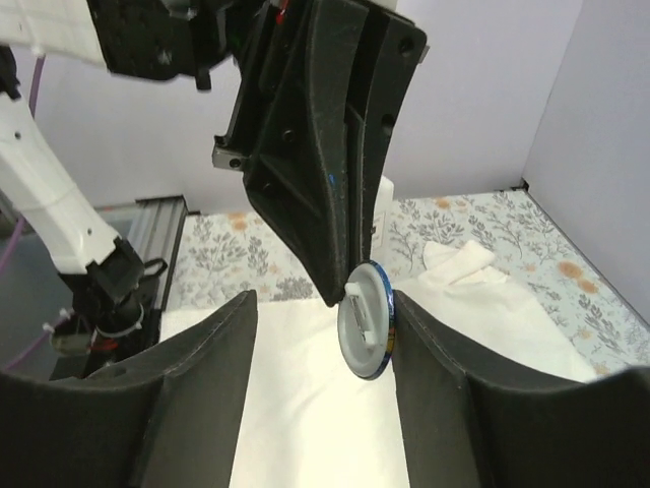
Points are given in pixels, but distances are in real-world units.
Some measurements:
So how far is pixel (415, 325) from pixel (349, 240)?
~6.6 cm
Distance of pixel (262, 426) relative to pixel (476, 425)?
~45.7 cm
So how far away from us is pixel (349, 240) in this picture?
~16.7 cm
